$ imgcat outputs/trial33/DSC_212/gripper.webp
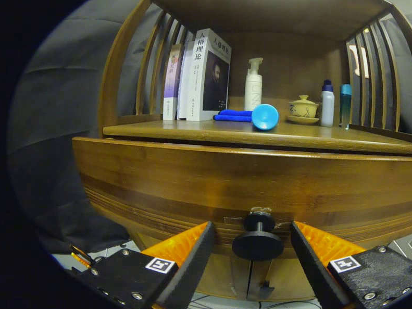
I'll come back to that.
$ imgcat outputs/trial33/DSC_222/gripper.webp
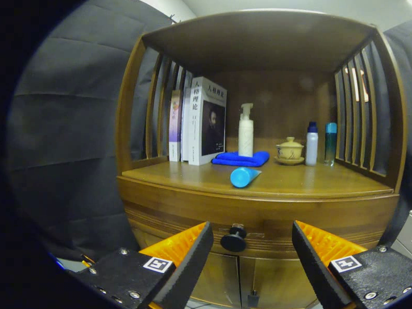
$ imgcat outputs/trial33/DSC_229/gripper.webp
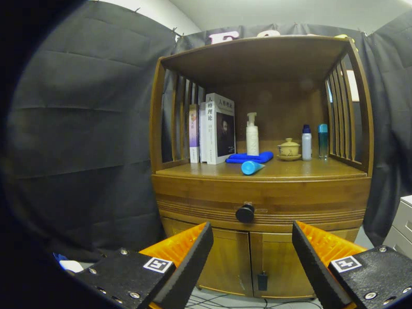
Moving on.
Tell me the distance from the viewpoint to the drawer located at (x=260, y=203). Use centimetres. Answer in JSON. {"result_cm": 33.3}
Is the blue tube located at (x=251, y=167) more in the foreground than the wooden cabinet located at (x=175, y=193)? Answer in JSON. {"result": true}
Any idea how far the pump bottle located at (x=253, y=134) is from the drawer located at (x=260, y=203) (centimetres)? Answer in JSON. {"result_cm": 32.4}
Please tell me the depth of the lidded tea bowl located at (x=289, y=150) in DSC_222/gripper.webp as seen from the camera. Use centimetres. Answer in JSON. {"result_cm": 41.3}
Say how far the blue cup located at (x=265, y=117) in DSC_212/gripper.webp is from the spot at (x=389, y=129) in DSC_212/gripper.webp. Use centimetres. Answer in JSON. {"result_cm": 29.3}
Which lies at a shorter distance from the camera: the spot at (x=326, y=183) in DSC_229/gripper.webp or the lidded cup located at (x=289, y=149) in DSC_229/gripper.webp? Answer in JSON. {"result": "spot at (x=326, y=183) in DSC_229/gripper.webp"}
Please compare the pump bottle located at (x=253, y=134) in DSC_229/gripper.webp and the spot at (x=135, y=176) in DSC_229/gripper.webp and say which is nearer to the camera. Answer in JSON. {"result": "pump bottle located at (x=253, y=134) in DSC_229/gripper.webp"}
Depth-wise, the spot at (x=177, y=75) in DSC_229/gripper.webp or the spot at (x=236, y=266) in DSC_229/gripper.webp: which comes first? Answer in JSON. {"result": "spot at (x=236, y=266) in DSC_229/gripper.webp"}
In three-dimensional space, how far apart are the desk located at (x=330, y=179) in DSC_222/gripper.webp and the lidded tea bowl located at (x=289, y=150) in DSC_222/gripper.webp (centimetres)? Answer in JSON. {"result_cm": 17.1}
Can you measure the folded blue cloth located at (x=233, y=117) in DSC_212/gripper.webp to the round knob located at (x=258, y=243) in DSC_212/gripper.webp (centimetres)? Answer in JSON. {"result_cm": 31.2}
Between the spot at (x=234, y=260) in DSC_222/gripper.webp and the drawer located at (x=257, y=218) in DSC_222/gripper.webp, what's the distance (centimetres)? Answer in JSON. {"result_cm": 12.2}
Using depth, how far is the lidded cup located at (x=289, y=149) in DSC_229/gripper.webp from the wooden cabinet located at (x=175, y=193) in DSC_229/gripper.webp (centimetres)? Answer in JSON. {"result_cm": 38.4}
